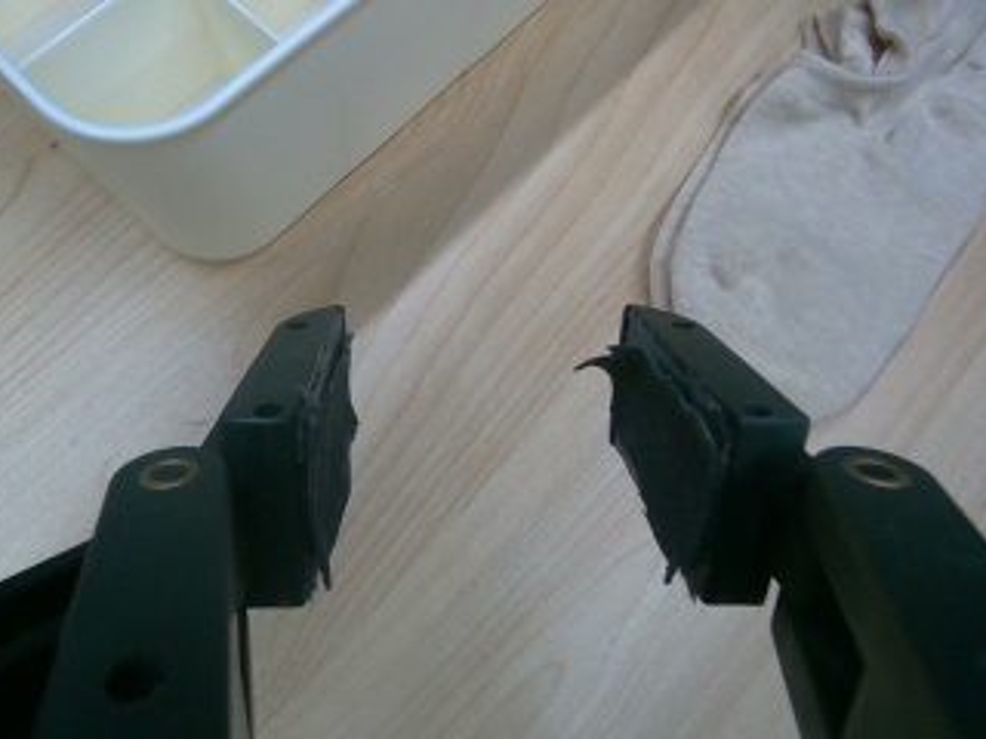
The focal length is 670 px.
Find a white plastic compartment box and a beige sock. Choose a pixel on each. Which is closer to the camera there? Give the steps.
White plastic compartment box: at (217, 100), depth: about 14.0 cm
Beige sock: at (824, 207), depth: about 22.7 cm
Depths: 14.0 < 22.7
Answer: white plastic compartment box
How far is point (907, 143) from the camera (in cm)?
23.6
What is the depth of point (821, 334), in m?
0.21
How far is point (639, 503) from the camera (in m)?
0.20
